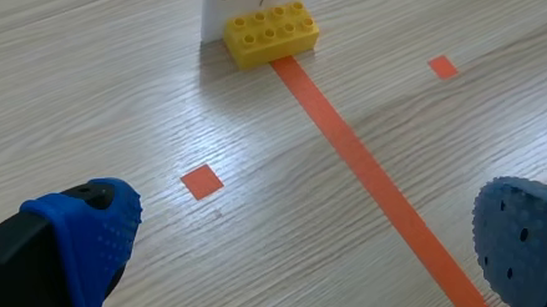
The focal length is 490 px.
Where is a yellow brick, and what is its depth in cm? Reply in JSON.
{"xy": [282, 31], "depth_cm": 35.6}
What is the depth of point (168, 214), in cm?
30.1
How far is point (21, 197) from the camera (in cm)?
29.3
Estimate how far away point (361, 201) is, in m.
0.32
